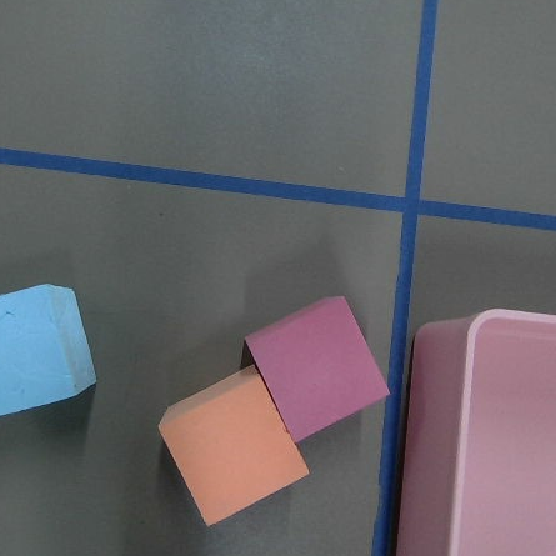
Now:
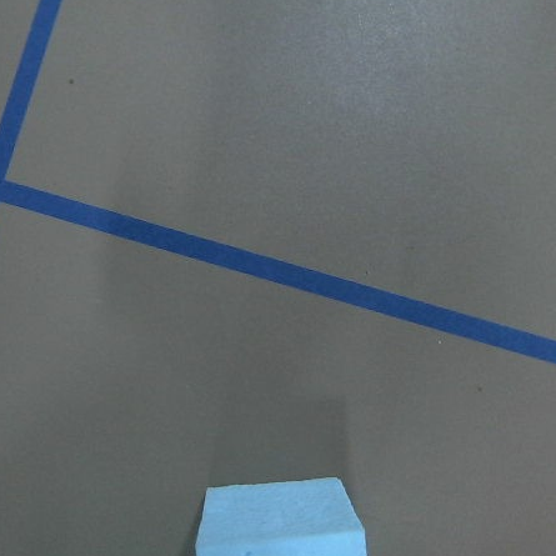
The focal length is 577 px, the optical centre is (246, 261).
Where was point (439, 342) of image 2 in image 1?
[129, 185]
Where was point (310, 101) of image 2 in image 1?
[16, 41]
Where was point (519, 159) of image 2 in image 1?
[162, 56]
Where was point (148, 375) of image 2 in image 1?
out of view
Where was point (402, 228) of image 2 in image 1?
[92, 114]
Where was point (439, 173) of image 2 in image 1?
[110, 73]
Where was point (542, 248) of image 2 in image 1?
[187, 111]
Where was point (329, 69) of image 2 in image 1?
[25, 17]
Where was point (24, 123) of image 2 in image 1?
out of view
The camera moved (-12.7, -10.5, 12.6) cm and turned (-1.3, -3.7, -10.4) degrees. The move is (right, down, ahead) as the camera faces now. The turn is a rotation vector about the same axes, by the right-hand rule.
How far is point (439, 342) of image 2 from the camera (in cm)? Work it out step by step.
In image 1: (129, 185)
Lens distortion: small
Corrected for the turn = (129, 185) rotated by (1.3, 3.7, 10.4) degrees = (183, 156)
Parallax in x = 183 - 439 = -256 px
Pixels from centre = 183 - 246 = -63 px
Depth = (focal length × move right - pixels from centre × move ahead) / parallax = (577 × (-12.7) - (-63) × 12.6) / (-256) = (-7327.9 - (-793.8)) / (-256) = -6534.1 / (-256) = 25.5 cm
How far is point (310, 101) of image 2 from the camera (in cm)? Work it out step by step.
In image 1: (16, 41)
Lens distortion: small
Corrected for the turn = (16, 41) rotated by (1.3, 3.7, 10.4) degrees = (100, -4)
Parallax in x = 100 - 310 = -210 px
Pixels from centre = 100 - 246 = -146 px
Depth = (focal length × move right - pixels from centre × move ahead) / parallax = (577 × (-12.7) - (-146) × 12.6) / (-210) = (-7327.9 - (-1839.6)) / (-210) = -5488.3 / (-210) = 26.1 cm
